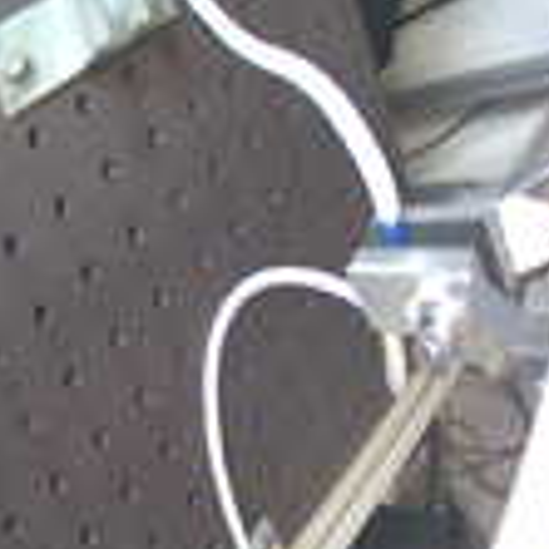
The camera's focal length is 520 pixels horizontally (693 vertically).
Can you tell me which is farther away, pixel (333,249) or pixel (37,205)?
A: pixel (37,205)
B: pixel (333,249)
B
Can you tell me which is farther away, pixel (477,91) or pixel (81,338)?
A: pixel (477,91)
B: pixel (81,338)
A
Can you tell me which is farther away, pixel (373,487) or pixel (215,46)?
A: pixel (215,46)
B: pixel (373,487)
B
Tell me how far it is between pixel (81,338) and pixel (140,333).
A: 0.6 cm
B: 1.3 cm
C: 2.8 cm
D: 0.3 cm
C
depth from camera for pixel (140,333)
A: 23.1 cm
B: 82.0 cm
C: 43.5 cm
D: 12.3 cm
A
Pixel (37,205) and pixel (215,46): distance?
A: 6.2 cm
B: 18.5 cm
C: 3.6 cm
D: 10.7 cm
D
